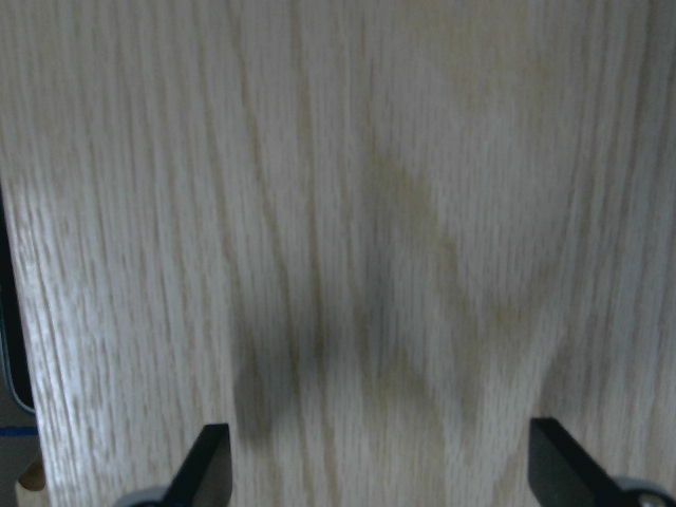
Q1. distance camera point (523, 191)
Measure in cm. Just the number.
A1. 15.6

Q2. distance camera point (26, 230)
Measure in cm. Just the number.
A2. 15.5

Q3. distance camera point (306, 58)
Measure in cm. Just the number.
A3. 14.8

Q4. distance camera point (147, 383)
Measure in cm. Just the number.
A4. 16.5

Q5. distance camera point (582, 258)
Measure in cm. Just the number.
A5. 16.0

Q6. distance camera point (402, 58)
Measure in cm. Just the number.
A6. 14.9

